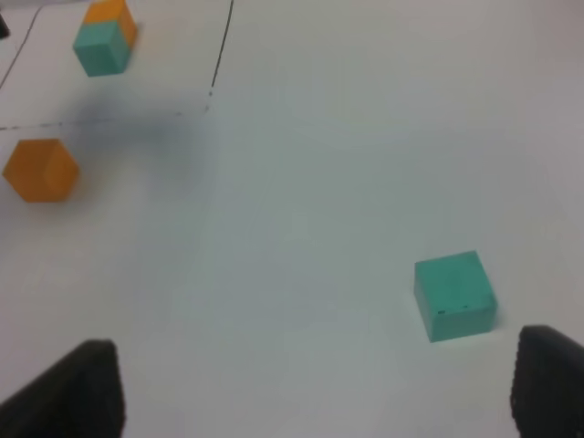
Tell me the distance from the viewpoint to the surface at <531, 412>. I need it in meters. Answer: 0.11 meters
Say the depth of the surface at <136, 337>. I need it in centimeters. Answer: 40 centimeters
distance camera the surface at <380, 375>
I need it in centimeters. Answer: 36 centimeters
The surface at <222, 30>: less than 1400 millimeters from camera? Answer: Yes
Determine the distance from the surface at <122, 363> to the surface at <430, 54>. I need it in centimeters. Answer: 40 centimeters
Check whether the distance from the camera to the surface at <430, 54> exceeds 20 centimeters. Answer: Yes
